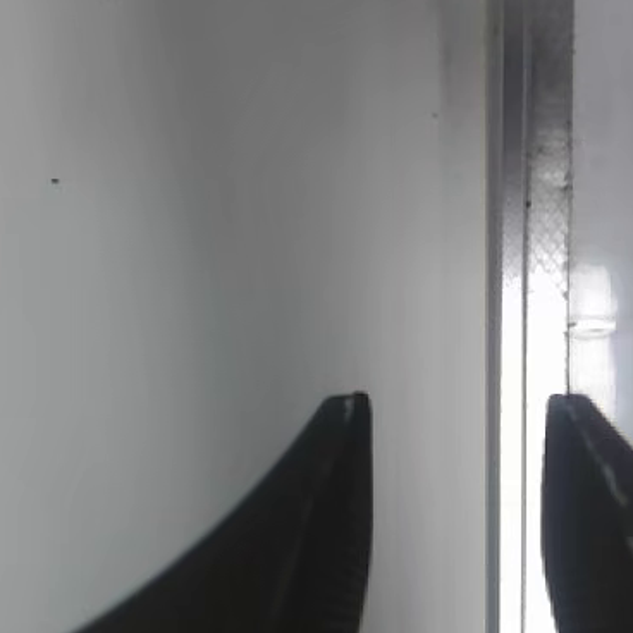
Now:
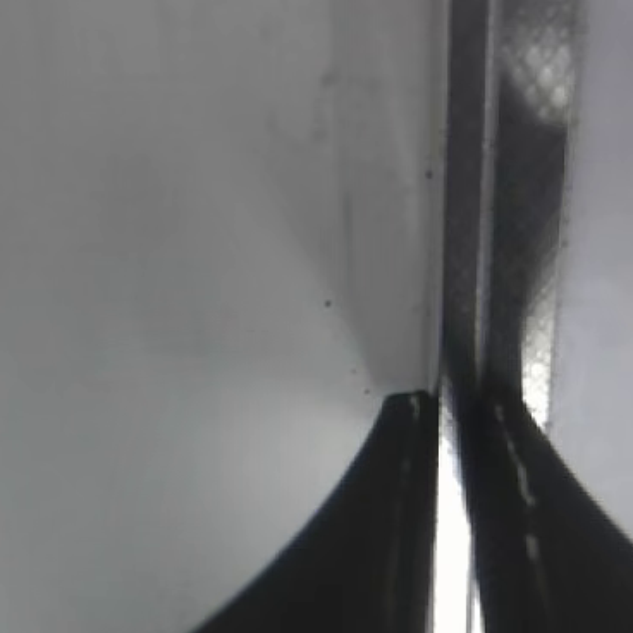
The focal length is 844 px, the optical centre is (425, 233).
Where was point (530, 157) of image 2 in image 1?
[555, 9]
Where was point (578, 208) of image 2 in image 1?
[583, 39]
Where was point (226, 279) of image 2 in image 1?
[391, 83]
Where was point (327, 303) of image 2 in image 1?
[445, 98]
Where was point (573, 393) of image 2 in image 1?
[586, 154]
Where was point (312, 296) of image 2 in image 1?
[437, 93]
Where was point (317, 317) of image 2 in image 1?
[439, 106]
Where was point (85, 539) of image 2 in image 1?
[302, 252]
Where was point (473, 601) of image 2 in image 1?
[531, 303]
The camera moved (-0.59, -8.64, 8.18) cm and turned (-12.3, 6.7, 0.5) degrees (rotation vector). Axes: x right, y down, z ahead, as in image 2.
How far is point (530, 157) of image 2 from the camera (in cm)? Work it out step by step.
Same point in image 1: (555, 9)
Lens distortion: small
Without the rotation = (555, 9) rotated by (12.3, -6.7, -0.5) degrees = (459, -197)
Parallax in y = -197 − 157 = -354 px
Pixels from centre = -197 − 233 = -430 px
Depth = (focal length × move down − pixels from centre × move ahead) / parallax = (844 × (-8.64) − (-430) × 8.18) / (-354) = (-7292.16 − (-3517.4)) / (-354) = -3774.76 / (-354) = 10.7 cm
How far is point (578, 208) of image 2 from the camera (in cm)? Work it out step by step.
Same point in image 1: (583, 39)
Lens distortion: small
Without the rotation = (583, 39) rotated by (12.3, -6.7, -0.5) degrees = (488, -161)
Parallax in y = -161 − 208 = -369 px
Pixels from centre = -161 − 233 = -394 px
Depth = (focal length × move down − pixels from centre × move ahead) / parallax = (844 × (-8.64) − (-394) × 8.18) / (-369) = (-7292.16 − (-3222.92)) / (-369) = -4069.24 / (-369) = 11.0 cm
